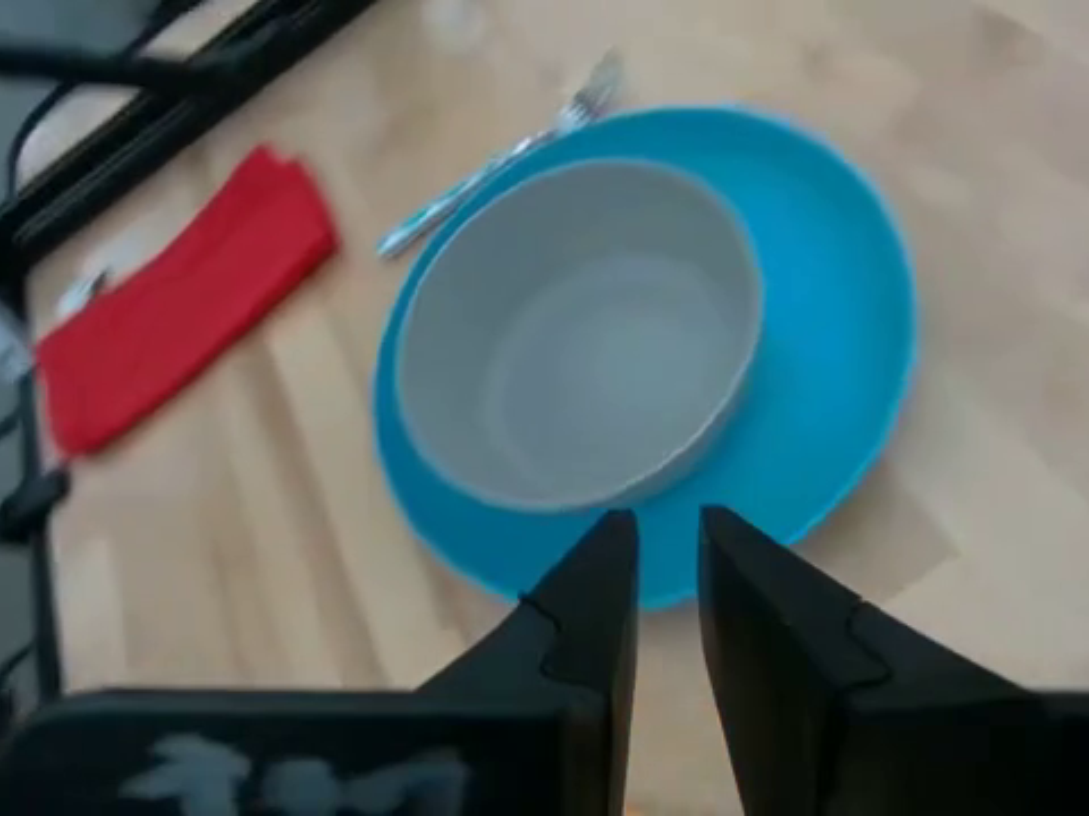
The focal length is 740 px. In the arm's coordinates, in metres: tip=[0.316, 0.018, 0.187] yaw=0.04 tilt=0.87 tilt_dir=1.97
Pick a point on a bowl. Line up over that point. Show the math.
Bowl: at (581, 332)
Going straight down, the gripper lands at: (823, 666)
Gap right in the picture ≈ -0.094 m
Gap up in the picture ≈ 0.158 m
Picture right, in the arm's axes = (cos(yaw), sin(yaw)) = (cos(0.04), sin(0.04)) = (0.999, 0.040)
Picture up, in the arm's axes = (-sin(yaw), cos(yaw)) = (-0.040, 0.999)
Move = gap right × picture right + gap up × picture up = -0.094 × (0.999, 0.040) + 0.158 × (-0.040, 0.999) = (-0.100, 0.154) m
Goal = tip + move = (0.316, 0.018) + (-0.100, 0.154) = (0.216, 0.172) m
Length of the move = √((-0.100)² + 0.154²) = 0.184 m
Already lined up (within 0.02 m)? 0.184 ≥ 0.02, so no
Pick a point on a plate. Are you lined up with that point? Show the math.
Plate: at (788, 461)
Going straight down, the gripper lands at: (823, 666)
Gap right in the picture ≈ -0.003 m
Gap up in the picture ≈ 0.077 m
Picture right, in the arm's axes = (cos(yaw), sin(yaw)) = (cos(0.04), sin(0.04)) = (0.999, 0.040)
Picture up, in the arm's axes = (-sin(yaw), cos(yaw)) = (-0.040, 0.999)
Move = gap right × picture right + gap up × picture up = -0.003 × (0.999, 0.040) + 0.077 × (-0.040, 0.999) = (-0.006, 0.077) m
Goal = tip + move = (0.316, 0.018) + (-0.006, 0.077) = (0.310, 0.095) m
Length of the move = √((-0.006)² + 0.077²) = 0.077 m
Lined up (within 0.02 m)? 0.077 ≥ 0.02, so no
